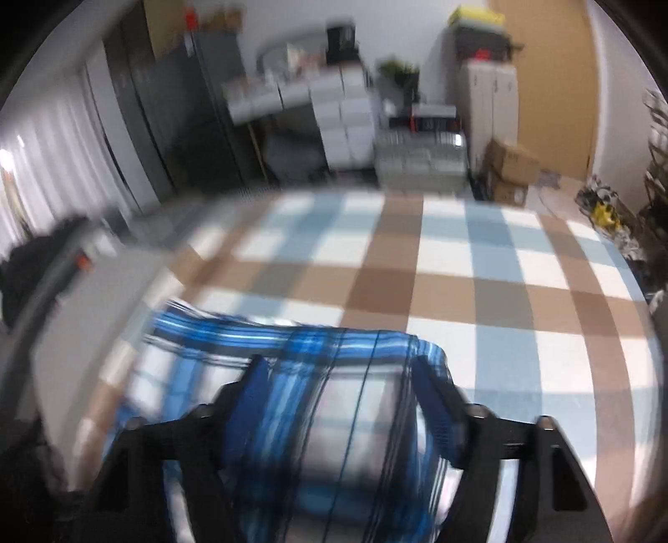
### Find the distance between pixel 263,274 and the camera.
317 millimetres.

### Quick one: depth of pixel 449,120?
933 millimetres.

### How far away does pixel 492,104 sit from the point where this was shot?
898 millimetres.

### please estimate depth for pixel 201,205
1829 millimetres.

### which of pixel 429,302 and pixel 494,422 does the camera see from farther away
Pixel 429,302.

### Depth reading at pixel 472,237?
310 millimetres.

